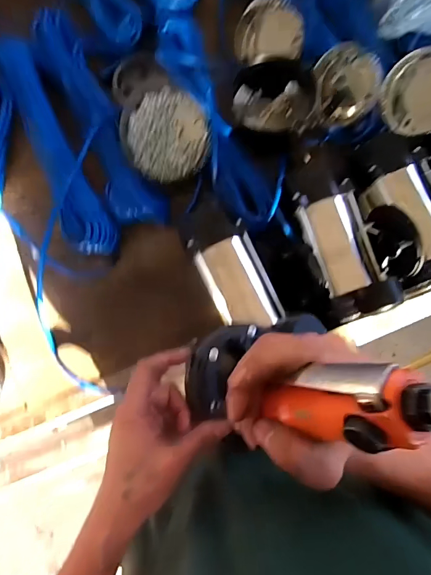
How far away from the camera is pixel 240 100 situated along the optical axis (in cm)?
60.0

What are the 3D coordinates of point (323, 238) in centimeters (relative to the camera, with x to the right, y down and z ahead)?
(15.9, -7.2, 56.6)

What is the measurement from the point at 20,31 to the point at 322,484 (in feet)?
2.494

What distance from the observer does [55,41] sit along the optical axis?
2.124ft

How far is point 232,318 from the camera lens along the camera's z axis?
1.745 ft

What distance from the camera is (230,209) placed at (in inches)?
23.65

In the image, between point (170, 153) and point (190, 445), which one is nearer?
point (190, 445)

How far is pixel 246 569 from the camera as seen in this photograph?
252 millimetres

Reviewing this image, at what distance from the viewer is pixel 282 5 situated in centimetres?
60.9

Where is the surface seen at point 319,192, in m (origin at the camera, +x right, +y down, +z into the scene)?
(0.157, -0.141, 0.581)

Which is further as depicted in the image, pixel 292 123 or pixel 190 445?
pixel 292 123

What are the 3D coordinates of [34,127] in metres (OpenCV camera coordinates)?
(-0.277, -0.245, 0.632)

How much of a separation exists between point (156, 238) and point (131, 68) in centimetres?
27.8

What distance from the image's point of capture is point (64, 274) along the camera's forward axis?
2.056 feet

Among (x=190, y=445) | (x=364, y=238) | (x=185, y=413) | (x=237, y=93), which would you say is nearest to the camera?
(x=190, y=445)

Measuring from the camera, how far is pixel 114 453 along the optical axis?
1.072ft

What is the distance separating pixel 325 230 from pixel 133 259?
0.997ft

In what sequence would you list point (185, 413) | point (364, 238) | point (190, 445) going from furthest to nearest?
point (364, 238) → point (185, 413) → point (190, 445)

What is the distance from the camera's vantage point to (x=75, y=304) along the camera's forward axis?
0.631 metres

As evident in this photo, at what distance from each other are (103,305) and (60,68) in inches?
14.91

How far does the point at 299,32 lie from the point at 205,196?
29.4cm

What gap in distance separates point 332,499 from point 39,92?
0.686 m

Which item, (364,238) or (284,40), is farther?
(284,40)
